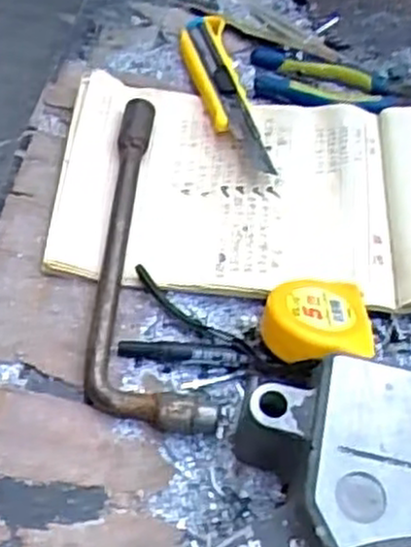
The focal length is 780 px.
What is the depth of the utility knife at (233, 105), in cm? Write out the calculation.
Opposite edges: (205, 16), (262, 172)
Real span across the view: about 13.3 cm
Apparent span = sqrt((262 - 205)^2 + (172 - 16)^2) = 166 px
Distance from the camera = focal length * real span / apparent span = 780 * 13.3 / 166 = 62.5 cm
